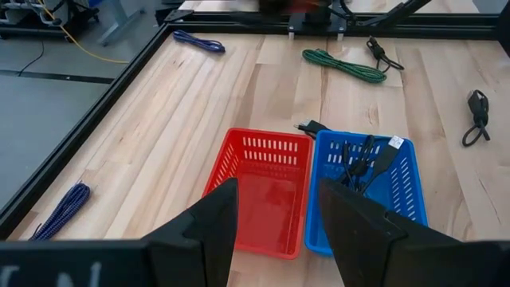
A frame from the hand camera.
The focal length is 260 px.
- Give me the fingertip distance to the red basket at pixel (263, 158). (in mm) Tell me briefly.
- About 261 mm straight-line.
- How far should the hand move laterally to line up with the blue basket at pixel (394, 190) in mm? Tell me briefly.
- Around 161 mm to the right.
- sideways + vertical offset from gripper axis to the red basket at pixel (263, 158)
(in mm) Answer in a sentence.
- Move the gripper 2 mm to the left and 88 mm down.
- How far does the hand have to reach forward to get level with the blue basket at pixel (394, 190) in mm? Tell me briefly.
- About 188 mm, forward only.
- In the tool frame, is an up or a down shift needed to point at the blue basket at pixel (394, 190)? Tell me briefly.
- It's down.
